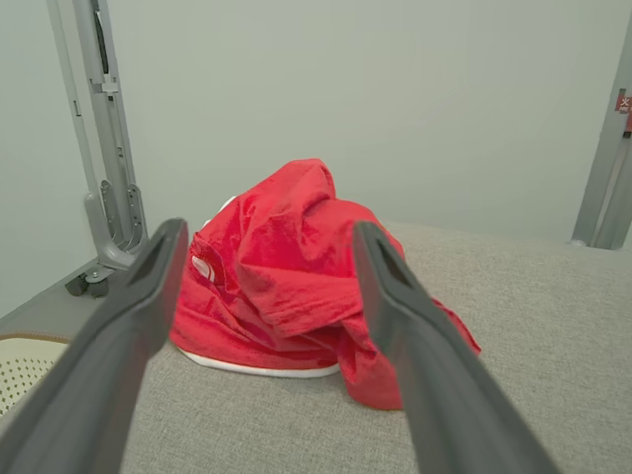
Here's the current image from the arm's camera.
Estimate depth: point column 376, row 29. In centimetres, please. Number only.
71.0

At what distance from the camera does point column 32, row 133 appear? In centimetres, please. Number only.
73.9

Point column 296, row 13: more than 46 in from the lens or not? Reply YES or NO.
NO

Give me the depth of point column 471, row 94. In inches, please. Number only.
28.4

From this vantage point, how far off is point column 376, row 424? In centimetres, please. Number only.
27.4

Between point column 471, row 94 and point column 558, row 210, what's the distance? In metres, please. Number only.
0.256

